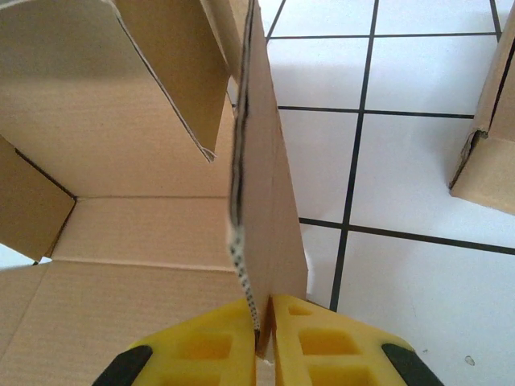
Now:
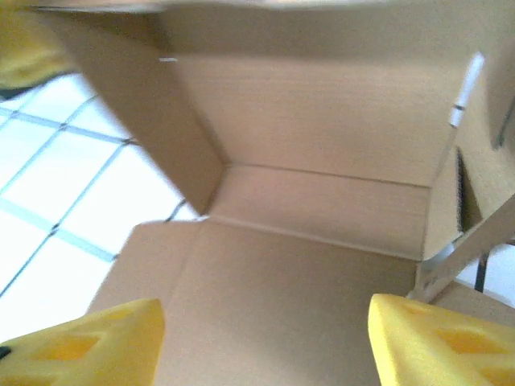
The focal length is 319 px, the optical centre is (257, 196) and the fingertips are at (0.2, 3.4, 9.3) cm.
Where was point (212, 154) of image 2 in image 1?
[55, 190]
